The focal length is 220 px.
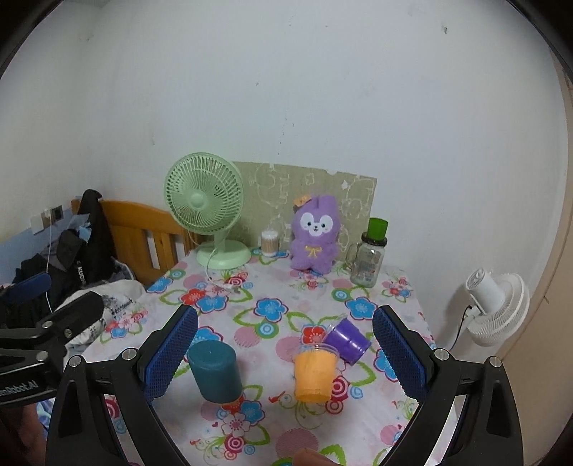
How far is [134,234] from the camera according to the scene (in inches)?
31.53

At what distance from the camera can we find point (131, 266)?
0.89 meters

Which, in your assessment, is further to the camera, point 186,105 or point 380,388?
point 186,105

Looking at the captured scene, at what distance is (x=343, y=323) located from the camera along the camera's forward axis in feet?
1.19

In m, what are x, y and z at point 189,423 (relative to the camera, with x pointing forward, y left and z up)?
(0.220, 0.138, -0.258)

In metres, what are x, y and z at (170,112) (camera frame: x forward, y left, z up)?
(0.604, 0.407, 0.475)

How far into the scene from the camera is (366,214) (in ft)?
2.12

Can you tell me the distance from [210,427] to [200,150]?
2.429 feet

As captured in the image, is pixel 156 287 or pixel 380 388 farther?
pixel 156 287

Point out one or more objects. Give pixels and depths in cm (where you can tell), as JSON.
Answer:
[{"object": "teal cup", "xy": [214, 371], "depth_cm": 22.1}, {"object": "purple cup", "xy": [346, 340], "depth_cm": 34.1}, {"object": "orange cup", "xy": [314, 371], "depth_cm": 27.9}, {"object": "white floor fan", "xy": [498, 305]}]

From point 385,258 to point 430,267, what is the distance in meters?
0.19

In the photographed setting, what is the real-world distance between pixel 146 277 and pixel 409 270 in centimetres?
111.4

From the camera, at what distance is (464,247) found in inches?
24.02

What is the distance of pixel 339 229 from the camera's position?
0.63m

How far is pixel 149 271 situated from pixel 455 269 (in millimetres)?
1285

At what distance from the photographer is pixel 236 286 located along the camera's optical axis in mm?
546

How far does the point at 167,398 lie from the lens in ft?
0.82

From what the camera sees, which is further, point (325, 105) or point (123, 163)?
point (123, 163)
